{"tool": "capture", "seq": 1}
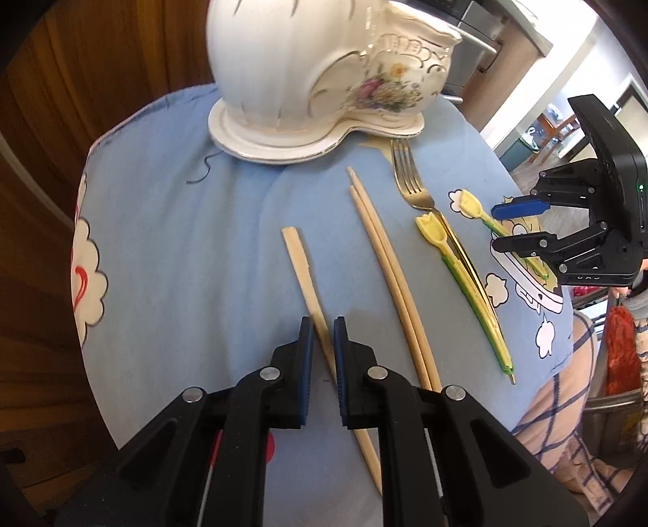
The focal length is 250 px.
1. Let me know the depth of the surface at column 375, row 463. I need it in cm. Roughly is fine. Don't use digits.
ten centimetres
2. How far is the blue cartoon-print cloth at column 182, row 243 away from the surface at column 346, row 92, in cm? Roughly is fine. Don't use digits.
twelve centimetres
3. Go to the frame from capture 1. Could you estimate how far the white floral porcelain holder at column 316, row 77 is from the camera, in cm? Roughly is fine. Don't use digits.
nine centimetres
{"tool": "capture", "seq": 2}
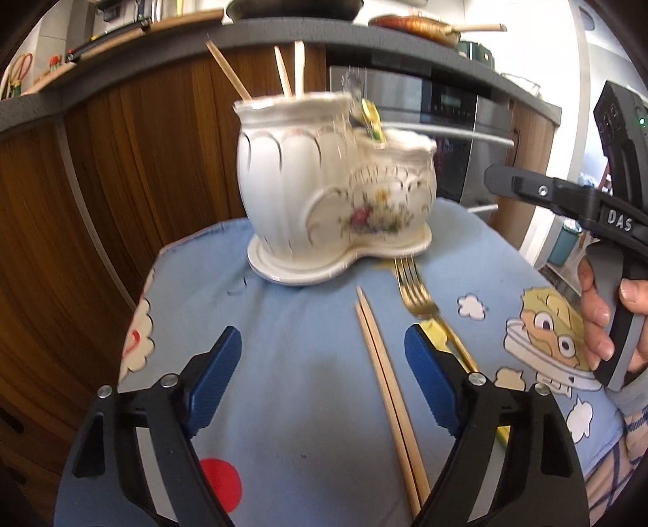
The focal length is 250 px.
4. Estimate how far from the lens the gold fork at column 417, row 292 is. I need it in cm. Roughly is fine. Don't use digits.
twenty-one centimetres
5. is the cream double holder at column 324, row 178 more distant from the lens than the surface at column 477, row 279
no
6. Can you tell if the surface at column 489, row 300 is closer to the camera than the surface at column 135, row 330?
no
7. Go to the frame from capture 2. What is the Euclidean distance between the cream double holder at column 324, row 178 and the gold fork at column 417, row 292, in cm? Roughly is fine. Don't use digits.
thirteen centimetres
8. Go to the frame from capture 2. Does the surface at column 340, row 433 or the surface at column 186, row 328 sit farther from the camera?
the surface at column 186, row 328
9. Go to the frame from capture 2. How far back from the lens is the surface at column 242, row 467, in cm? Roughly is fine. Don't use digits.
ten centimetres
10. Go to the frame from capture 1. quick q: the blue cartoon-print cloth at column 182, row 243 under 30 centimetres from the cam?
yes
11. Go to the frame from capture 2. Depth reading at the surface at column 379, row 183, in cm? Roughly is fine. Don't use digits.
eighteen centimetres
